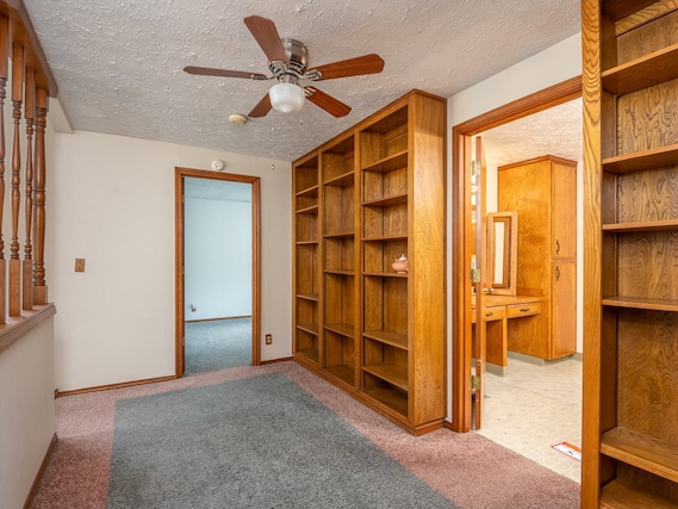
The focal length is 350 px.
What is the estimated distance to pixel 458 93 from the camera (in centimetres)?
243

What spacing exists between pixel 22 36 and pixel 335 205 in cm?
253

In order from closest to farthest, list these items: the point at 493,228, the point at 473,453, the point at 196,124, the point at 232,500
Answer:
the point at 232,500 → the point at 473,453 → the point at 196,124 → the point at 493,228

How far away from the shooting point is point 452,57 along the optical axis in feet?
6.53

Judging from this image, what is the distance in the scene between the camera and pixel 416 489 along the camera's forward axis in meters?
1.81

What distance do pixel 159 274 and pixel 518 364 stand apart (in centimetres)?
400

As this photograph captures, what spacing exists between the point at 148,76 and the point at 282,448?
2.43 metres

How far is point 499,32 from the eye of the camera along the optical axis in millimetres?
1778

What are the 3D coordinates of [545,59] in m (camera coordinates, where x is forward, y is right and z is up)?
(1.94, 1.10, 1.05)

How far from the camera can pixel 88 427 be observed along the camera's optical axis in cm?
239

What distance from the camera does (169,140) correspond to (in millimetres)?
3278

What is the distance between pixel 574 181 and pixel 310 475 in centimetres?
430

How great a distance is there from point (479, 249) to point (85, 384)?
3.47 meters

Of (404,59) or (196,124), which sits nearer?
(404,59)

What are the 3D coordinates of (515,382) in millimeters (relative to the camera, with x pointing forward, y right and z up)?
(3512, 1708, -1240)

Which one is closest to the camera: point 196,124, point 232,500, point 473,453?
point 232,500

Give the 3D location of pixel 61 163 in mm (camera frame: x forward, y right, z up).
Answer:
(2942, -2399, 781)

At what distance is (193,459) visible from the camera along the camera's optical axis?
204 cm

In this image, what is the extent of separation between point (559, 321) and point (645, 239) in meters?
3.01

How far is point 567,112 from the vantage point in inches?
111

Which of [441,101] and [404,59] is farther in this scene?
[441,101]

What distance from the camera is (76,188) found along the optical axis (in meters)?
3.00

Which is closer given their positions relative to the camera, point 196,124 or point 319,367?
point 196,124
